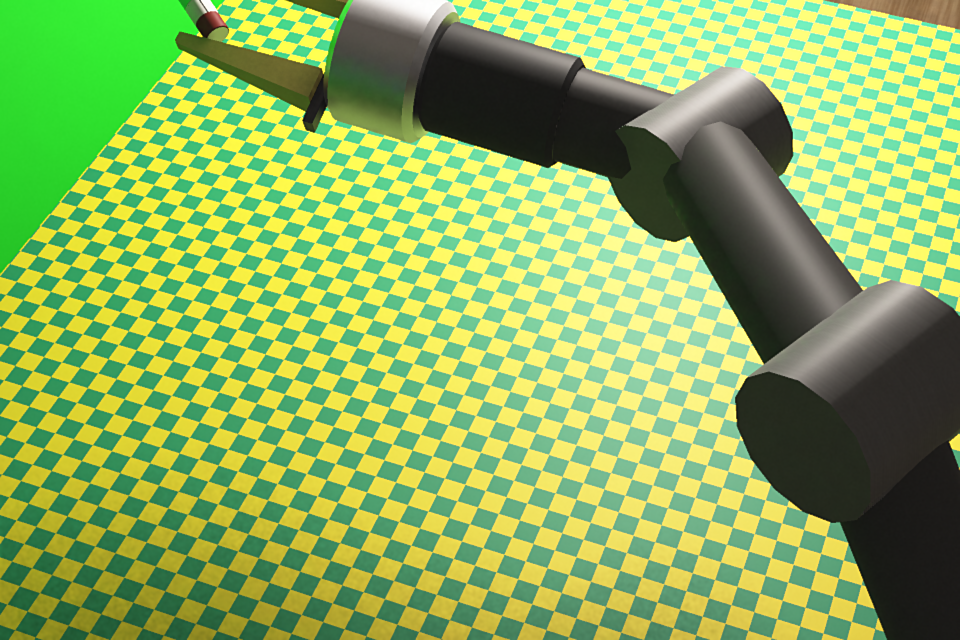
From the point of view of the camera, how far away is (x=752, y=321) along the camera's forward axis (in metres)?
0.683

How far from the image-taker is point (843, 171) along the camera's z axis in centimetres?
112.0

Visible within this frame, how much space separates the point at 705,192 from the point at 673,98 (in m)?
0.088

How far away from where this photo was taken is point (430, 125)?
863 millimetres

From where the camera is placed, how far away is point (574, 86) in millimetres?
839

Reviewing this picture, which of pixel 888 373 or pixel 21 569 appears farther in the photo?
pixel 21 569

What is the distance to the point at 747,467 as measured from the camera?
3.101ft

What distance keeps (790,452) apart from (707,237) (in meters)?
0.154

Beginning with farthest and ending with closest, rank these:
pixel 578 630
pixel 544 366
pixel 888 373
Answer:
pixel 544 366 > pixel 578 630 > pixel 888 373

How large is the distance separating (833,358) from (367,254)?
0.506 meters

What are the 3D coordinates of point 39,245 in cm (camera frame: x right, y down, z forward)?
(-28.3, -4.8, 106.9)

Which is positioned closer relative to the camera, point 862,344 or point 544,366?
point 862,344

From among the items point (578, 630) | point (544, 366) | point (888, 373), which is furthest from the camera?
point (544, 366)

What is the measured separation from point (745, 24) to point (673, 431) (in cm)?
40.0

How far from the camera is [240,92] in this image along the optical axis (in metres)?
1.176

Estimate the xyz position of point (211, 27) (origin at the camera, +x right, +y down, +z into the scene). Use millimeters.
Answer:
(-143, -156, 888)

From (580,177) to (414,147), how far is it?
0.381 feet

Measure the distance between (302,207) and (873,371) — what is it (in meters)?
0.566

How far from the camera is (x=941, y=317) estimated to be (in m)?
0.617

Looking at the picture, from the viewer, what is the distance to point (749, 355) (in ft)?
3.295

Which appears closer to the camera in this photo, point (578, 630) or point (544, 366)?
point (578, 630)

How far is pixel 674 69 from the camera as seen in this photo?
3.920 feet

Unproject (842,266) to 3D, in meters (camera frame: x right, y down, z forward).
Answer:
(0.149, -0.022, 0.685)
